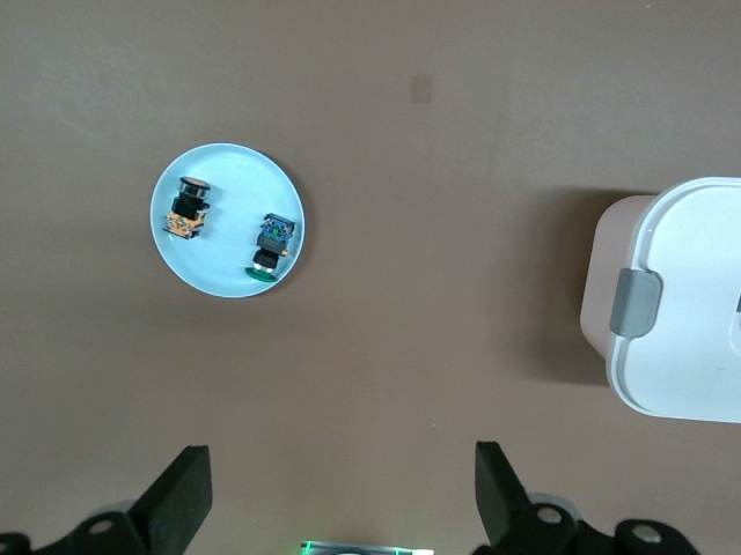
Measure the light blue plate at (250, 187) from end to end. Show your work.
True span: about 18.3 cm
Endpoints: (227, 143), (227, 296)
Apparent span = 296 - 143 = 153 px
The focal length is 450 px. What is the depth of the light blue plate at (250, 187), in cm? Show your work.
Depth = focal length * true span / apparent span = 450 * 18.3 / 153 = 53.8 cm
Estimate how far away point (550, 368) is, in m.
0.59
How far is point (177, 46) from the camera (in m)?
0.51
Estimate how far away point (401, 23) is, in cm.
49.7
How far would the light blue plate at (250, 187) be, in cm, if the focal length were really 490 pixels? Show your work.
Depth = focal length * true span / apparent span = 490 * 18.3 / 153 = 58.6 cm
